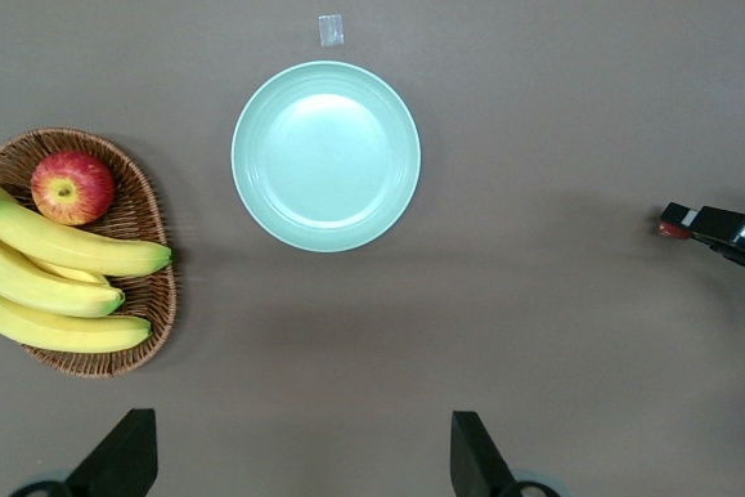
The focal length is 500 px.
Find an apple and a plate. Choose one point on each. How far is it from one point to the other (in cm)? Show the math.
Apple: pixel (71, 182), depth ≈ 49.0 cm
Plate: pixel (326, 156), depth ≈ 53.8 cm
Difference in the image plane ≈ 25.3 cm
Depth difference = 53.8 − 49.0 = 4.8 cm
Distance = √(difference in the image plane² + depth difference²) = √(25.3² + 4.8²) = 25.8 cm
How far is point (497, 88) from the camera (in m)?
0.527
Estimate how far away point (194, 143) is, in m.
0.545
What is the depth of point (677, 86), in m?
0.522
